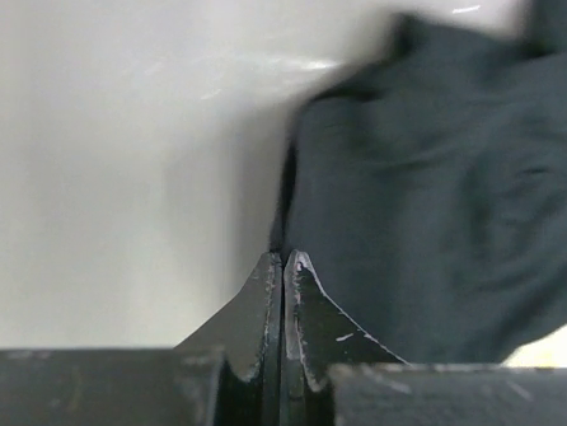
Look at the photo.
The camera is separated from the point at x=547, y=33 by 9 in.
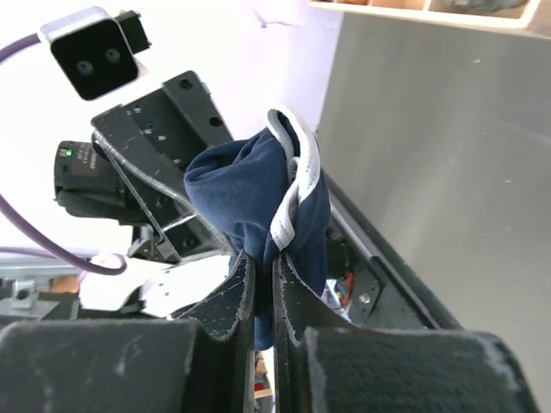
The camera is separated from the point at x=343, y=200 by 22 in.
